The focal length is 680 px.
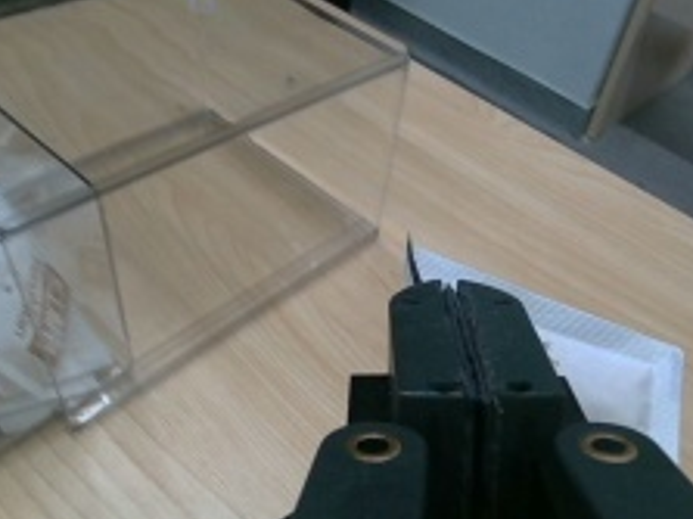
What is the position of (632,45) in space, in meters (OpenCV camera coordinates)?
(0.615, -0.460, 1.434)

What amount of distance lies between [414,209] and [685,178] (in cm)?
134.4

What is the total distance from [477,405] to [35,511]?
0.230 meters

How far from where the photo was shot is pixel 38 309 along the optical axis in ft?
0.755

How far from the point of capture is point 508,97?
164.3 centimetres

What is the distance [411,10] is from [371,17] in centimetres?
12.1

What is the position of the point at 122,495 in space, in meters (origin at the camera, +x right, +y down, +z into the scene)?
(-0.085, 0.091, 0.260)

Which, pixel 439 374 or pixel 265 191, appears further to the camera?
pixel 265 191

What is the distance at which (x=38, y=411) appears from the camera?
0.267 meters

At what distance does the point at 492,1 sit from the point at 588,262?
138.4 cm

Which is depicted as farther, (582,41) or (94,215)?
(582,41)

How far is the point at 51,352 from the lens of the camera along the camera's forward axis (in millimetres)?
250

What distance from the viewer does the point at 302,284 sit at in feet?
1.152

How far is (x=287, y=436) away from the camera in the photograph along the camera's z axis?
285mm

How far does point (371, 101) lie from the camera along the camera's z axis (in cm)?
30.1

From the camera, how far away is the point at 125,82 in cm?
39.2

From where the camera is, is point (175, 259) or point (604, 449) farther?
point (175, 259)
